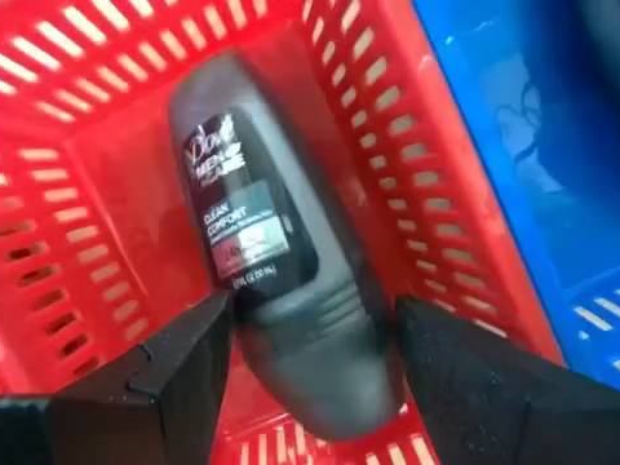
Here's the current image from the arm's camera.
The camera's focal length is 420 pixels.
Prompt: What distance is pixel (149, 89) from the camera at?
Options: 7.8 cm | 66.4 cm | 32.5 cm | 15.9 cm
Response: 15.9 cm

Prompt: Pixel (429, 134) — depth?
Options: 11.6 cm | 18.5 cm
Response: 11.6 cm

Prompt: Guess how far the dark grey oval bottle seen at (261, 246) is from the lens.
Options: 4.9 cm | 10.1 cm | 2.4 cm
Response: 10.1 cm

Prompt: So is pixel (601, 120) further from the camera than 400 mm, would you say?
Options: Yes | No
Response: No

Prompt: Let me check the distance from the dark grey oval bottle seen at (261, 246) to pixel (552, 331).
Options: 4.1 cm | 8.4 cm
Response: 8.4 cm

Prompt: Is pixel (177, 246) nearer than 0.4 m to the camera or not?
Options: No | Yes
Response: Yes

